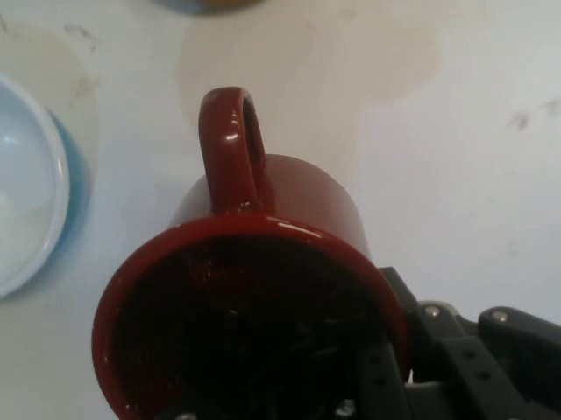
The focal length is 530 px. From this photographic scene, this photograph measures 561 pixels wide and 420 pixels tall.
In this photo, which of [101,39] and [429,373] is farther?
[101,39]

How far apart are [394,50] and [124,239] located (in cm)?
22.3

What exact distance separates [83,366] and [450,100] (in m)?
0.31

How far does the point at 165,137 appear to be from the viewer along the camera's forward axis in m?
0.37

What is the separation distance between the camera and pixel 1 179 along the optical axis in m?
0.38

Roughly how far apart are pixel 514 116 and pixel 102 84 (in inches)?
10.78

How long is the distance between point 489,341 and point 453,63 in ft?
0.80

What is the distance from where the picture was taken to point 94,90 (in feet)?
1.22

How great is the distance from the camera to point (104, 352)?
14.6 cm

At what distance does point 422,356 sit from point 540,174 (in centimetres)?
24.4

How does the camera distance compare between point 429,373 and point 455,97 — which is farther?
point 455,97

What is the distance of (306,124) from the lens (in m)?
0.35

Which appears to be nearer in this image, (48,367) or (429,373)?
(429,373)

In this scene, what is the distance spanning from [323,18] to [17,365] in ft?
1.07

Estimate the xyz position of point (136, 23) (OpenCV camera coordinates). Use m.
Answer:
(-0.099, -0.128, 0.367)

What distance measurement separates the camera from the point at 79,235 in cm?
37.9

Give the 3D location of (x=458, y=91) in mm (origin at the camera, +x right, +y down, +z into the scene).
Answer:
(112, -75, 337)

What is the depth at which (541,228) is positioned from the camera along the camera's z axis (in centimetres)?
33.3

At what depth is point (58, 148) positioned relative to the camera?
32.4cm

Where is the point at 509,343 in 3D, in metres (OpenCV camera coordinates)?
(0.056, 0.033, 0.132)

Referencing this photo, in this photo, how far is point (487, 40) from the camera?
334 mm
